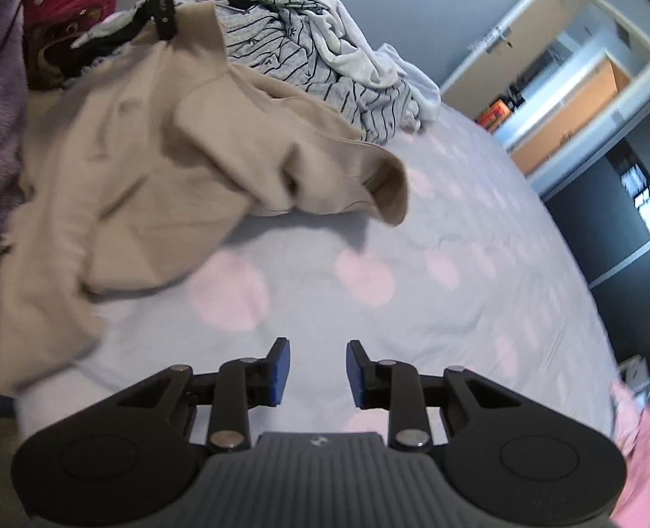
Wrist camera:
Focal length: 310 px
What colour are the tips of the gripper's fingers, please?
Blue
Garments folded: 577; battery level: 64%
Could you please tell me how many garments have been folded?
577 garments
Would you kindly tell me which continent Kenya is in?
Africa
Judge whether the bed sheet seen at x=452, y=283 lies more than 8 inches away from the camera.
Yes
Checking: how far is the spot at x=430, y=51 from my camera right now?
About 55.0 inches
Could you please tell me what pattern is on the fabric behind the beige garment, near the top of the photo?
Dark stripes
At what distance from the camera does the spot at x=424, y=172 appear?
About 21.8 inches
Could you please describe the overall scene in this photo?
A black gripper with two open fingers faces a bed in a room. Several pieces of fabric or clothing lie in a heap on the bed, mostly towards the upper left. Furniture and part of the room can be seen, tilted, in the upper right.
